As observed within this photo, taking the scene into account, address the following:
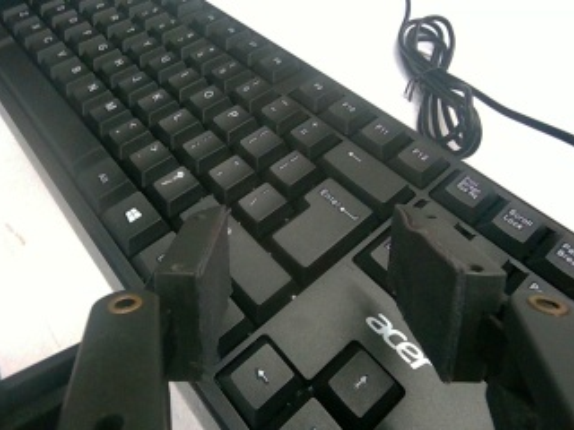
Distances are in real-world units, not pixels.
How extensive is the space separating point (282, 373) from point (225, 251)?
40 mm

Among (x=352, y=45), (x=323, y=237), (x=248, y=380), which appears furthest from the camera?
(x=352, y=45)

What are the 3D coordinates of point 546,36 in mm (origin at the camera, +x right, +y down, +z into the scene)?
(165, -114, 251)

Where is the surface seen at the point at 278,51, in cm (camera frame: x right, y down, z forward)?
(-0.4, -8.2, 19.5)

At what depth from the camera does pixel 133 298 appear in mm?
70

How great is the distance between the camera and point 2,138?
18.9 centimetres

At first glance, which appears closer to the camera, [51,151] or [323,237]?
[323,237]

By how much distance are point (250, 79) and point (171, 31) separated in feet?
0.207

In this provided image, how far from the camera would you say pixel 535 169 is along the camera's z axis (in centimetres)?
18.2

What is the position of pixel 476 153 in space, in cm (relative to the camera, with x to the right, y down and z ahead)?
(9.0, -2.9, 18.7)

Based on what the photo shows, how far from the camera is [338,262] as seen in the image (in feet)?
0.429

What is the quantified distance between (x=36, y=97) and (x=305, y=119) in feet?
0.421

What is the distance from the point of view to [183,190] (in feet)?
0.471

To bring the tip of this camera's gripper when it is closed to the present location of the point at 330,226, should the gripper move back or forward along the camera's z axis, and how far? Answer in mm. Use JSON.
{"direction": "forward", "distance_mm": 22}

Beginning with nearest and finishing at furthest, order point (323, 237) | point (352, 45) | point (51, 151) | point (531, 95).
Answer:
point (323, 237) < point (51, 151) < point (531, 95) < point (352, 45)

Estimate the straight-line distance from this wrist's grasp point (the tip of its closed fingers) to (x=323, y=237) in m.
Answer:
0.021

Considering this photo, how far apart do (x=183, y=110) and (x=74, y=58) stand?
0.077 meters

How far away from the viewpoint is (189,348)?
75 mm

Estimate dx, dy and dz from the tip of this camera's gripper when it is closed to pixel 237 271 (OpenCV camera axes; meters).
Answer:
(-0.021, 0.012, 0.013)

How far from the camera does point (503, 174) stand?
0.588 feet

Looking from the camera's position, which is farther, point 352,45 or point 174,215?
point 352,45

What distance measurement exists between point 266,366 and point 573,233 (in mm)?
112

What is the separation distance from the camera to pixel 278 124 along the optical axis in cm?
16.3

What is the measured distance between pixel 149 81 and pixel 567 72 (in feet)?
0.762

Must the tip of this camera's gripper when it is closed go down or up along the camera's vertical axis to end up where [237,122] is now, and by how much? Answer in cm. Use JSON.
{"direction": "up", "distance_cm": 4.5}

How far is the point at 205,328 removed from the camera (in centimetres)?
7.7
